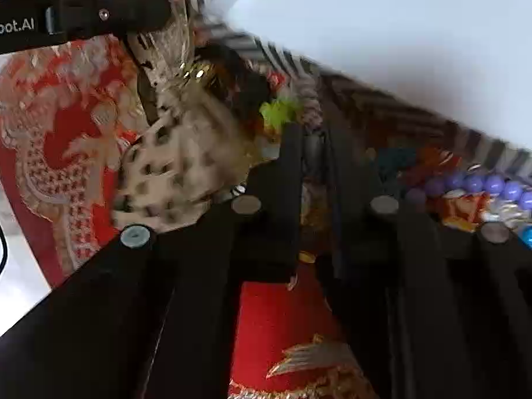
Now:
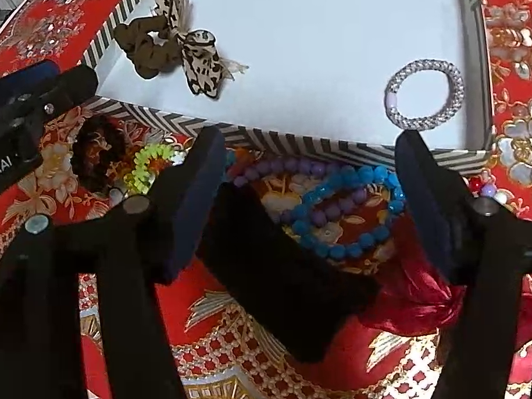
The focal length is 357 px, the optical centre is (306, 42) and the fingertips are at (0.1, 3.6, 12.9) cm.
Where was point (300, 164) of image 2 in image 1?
[505, 186]
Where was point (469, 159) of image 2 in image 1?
out of view
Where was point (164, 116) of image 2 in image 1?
[304, 67]
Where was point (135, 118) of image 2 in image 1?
[271, 64]
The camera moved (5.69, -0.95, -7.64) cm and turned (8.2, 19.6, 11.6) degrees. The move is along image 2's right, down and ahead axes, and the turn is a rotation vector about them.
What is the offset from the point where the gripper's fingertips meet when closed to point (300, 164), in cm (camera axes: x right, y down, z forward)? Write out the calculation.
Same point in image 1: (505, 186)
Lens distortion: too large to triangulate
Depth ≈ 21.9 cm
Right of the camera ≈ -0.4 cm
Down from the camera ≈ 7.8 cm
From the fingertips = (right, down, depth) − fingertips = (-0.4, 7.8, 21.9) − (0.1, 3.6, 12.9) = (-0.5, 4.2, 9.0) cm
Would the fingertips close on that exact spot? no
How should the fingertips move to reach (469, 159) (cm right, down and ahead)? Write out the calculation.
Same point in image 1: out of view, so can't triangulate
Depth ≈ 17.7 cm
Right of the camera ≈ 9.1 cm
Down from the camera ≈ 6.5 cm
From the fingertips = (right, down, depth) − fingertips = (9.1, 6.5, 17.7) − (0.1, 3.6, 12.9) = (9.0, 2.9, 4.8) cm
Would the fingertips close on that exact spot? no
